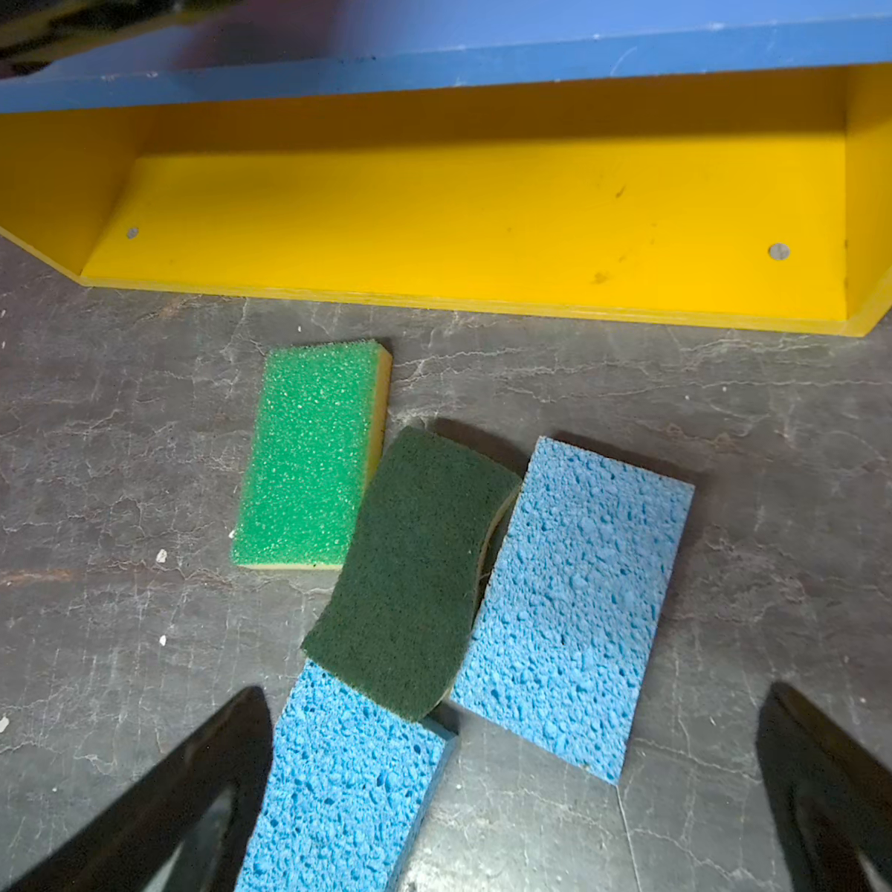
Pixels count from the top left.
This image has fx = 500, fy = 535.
Q: Is the gripper's horizontal pixel coordinate larger or smaller than the green sponge at (389, 639)'s, when x is measured from the right edge of the camera image?
A: smaller
Q: Cutting a strip off one side of this photo to lose the green sponge at (389, 639) but keep the blue sponge at (551, 673), which side should I cut, left or right?
A: left
